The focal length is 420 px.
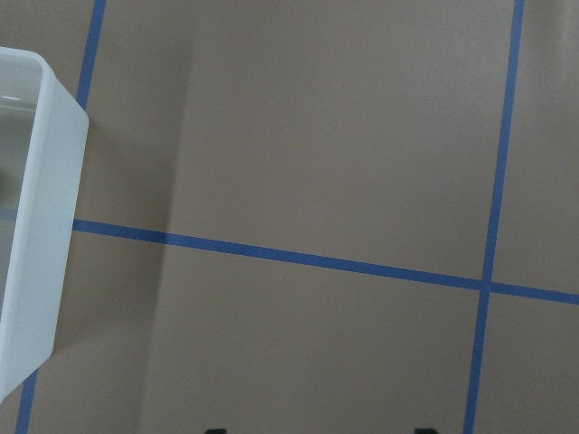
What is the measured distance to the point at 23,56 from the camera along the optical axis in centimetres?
27.2

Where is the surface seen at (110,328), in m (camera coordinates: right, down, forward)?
(-0.158, 0.096, 0.371)

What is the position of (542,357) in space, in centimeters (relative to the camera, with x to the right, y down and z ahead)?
(24.9, 13.7, 41.4)

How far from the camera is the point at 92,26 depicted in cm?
37.9

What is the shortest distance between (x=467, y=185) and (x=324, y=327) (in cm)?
19.6

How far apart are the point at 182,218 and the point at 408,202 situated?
21.3 centimetres

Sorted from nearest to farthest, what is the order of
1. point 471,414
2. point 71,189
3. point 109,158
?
1. point 71,189
2. point 109,158
3. point 471,414

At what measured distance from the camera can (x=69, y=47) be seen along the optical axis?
376 millimetres

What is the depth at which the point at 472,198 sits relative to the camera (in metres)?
0.412

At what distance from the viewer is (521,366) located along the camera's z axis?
411 mm

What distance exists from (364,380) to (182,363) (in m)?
0.168

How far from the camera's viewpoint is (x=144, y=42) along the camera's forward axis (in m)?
0.383

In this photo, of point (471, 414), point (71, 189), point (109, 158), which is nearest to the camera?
point (71, 189)

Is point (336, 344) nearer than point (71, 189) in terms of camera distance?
No

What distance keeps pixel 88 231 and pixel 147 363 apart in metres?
0.128

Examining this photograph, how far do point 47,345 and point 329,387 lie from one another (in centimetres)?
24.8

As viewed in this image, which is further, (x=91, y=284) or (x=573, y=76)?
(x=573, y=76)

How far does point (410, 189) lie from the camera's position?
40.5cm

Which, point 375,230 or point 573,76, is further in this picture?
point 573,76

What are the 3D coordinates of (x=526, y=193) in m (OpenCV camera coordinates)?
(0.235, -0.026, 0.418)

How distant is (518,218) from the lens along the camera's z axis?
417 mm

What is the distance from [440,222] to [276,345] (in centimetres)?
19.5

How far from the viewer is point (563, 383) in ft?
1.363
